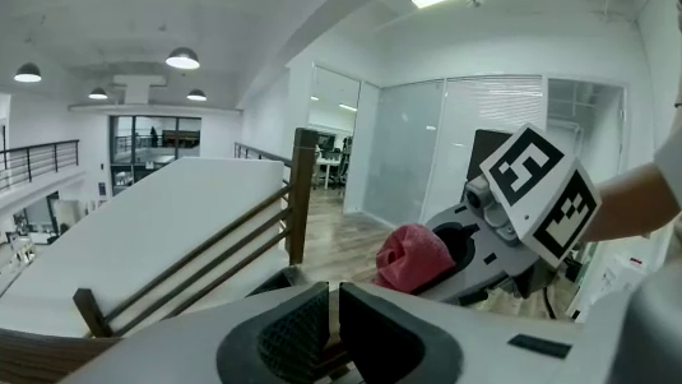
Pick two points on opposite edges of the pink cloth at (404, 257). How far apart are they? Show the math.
Real size: about 6.0 cm
Edge pixels: (390, 234), (422, 285)
Size in the image = sqrt((422 - 390)^2 + (285 - 234)^2) = 60 px
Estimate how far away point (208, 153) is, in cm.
640.2
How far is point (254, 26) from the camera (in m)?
3.031
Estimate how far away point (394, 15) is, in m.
2.395
